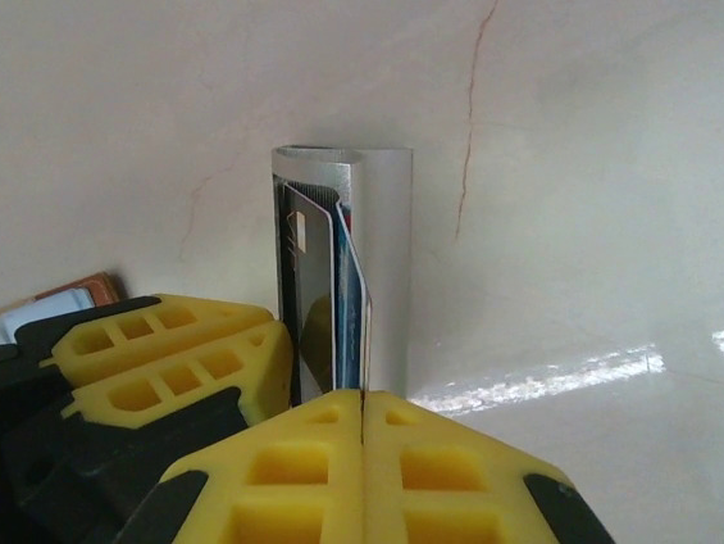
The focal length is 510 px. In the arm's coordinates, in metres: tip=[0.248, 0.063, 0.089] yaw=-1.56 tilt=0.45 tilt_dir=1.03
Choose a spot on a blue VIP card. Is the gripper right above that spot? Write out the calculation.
Blue VIP card: at (350, 300)
Spot straight below the gripper: (455, 287)
Offset right in the picture ≈ -0.015 m
Offset up in the picture ≈ 0.011 m (as if seen from straight overhead; perspective puts the point's pixel below the landing spot)
Picture right, in the arm's axes = (cos(yaw), sin(yaw)) = (cos(-1.56), sin(-1.56)) = (0.011, -1.000)
Picture up, in the arm's axes = (-sin(yaw), cos(yaw)) = (1.000, 0.011)
Move = offset right × picture right + offset up × picture up = -0.015 × (0.011, -1.000) + 0.011 × (1.000, 0.011) = (0.011, 0.015) m
Goal = tip + move = (0.248, 0.063) + (0.011, 0.015) = (0.259, 0.078) m
Distance to move = √(0.011² + 0.015²) = 0.019 m
Lined up (within 0.02 m)? 0.019 < 0.02, so yes
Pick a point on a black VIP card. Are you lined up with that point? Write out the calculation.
Black VIP card: at (310, 281)
Spot straight below the gripper: (455, 287)
Offset right in the picture ≈ -0.032 m
Offset up in the picture ≈ 0.010 m
Picture right, in the arm's axes = (cos(yaw), sin(yaw)) = (cos(-1.56), sin(-1.56)) = (0.011, -1.000)
Picture up, in the arm's axes = (-sin(yaw), cos(yaw)) = (1.000, 0.011)
Move = offset right × picture right + offset up × picture up = -0.032 × (0.011, -1.000) + 0.010 × (1.000, 0.011) = (0.010, 0.032) m
Goal = tip + move = (0.248, 0.063) + (0.010, 0.032) = (0.258, 0.095) m
Distance to move = √(0.010² + 0.032²) = 0.034 m
Lined up (within 0.02 m)? 0.034 ≥ 0.02, so no
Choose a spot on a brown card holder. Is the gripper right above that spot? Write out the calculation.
Brown card holder: at (95, 286)
Spot straight below the gripper: (455, 287)
Offset right in the picture ≈ -0.157 m
Offset up in the picture ≈ -0.019 m
Picture right, in the arm's axes = (cos(yaw), sin(yaw)) = (cos(-1.56), sin(-1.56)) = (0.011, -1.000)
Picture up, in the arm's axes = (-sin(yaw), cos(yaw)) = (1.000, 0.011)
Move = offset right × picture right + offset up × picture up = -0.157 × (0.011, -1.000) + (-0.019) × (1.000, 0.011) = (-0.021, 0.157) m
Goal = tip + move = (0.248, 0.063) + (-0.021, 0.157) = (0.227, 0.220) m
Distance to move = √((-0.021)² + 0.157²) = 0.158 m
Lined up (within 0.02 m)? 0.158 ≥ 0.02, so no
